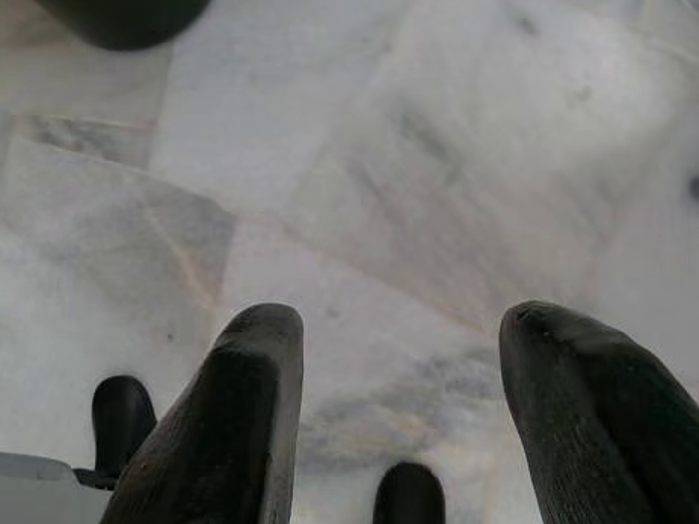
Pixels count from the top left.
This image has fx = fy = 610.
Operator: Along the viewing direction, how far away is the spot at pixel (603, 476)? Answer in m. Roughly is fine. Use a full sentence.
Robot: From the viewpoint of this photo, the spot at pixel (603, 476) is 0.07 meters away.
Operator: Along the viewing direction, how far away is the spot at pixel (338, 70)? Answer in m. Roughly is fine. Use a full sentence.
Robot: From the viewpoint of this photo, the spot at pixel (338, 70) is 0.72 meters away.
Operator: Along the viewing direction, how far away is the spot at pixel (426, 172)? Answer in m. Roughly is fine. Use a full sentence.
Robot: From the viewpoint of this photo, the spot at pixel (426, 172) is 0.68 meters away.
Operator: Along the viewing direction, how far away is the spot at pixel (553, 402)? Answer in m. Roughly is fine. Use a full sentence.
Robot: From the viewpoint of this photo, the spot at pixel (553, 402) is 0.08 meters away.
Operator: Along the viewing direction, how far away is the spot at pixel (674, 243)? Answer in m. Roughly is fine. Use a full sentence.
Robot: From the viewpoint of this photo, the spot at pixel (674, 243) is 0.65 meters away.
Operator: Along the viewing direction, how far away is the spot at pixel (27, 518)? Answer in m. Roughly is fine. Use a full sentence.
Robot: From the viewpoint of this photo, the spot at pixel (27, 518) is 0.33 meters away.
